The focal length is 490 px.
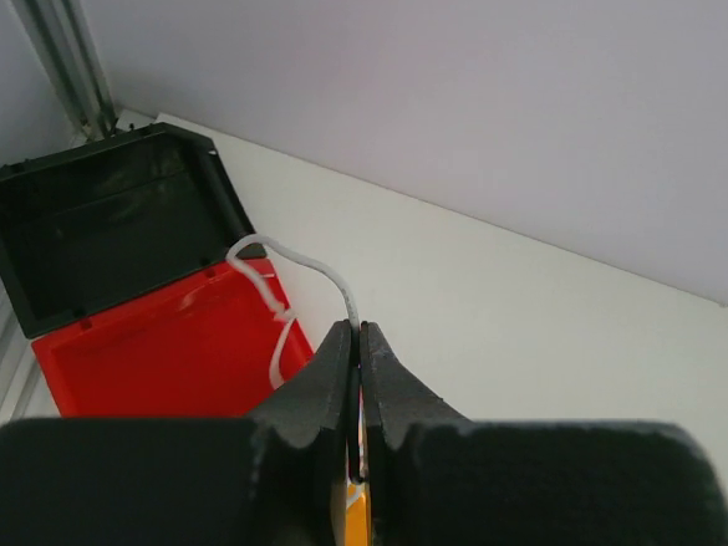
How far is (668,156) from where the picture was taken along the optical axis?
0.382 m

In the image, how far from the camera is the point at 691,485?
1.20 inches

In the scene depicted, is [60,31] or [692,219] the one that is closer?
[60,31]

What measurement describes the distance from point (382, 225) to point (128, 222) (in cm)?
23.8

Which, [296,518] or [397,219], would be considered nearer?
[296,518]

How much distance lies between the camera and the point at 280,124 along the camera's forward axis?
0.449 metres

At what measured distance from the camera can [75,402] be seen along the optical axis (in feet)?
1.034

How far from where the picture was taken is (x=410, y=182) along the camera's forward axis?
497 millimetres

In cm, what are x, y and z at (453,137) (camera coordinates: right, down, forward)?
(7.6, -11.5, 41.4)

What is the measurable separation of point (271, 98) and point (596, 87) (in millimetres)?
253

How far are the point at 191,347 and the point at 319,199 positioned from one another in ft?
0.613

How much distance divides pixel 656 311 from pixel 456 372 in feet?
0.926

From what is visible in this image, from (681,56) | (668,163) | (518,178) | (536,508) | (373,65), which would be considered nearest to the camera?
(536,508)

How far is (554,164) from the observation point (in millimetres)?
422

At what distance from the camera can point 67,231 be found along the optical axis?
410mm

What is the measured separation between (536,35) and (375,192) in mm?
238

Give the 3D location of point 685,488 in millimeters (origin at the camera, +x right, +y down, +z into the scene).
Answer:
(20, 14, 30)

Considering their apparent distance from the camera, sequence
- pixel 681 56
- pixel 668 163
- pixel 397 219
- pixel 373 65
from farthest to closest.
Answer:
1. pixel 397 219
2. pixel 668 163
3. pixel 373 65
4. pixel 681 56

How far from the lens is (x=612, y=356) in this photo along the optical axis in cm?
54.5

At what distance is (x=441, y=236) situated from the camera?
0.519 m

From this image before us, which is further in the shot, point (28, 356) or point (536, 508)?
point (28, 356)

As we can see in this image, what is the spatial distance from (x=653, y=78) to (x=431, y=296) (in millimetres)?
264

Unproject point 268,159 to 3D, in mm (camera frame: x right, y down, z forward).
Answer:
(-95, -112, 484)
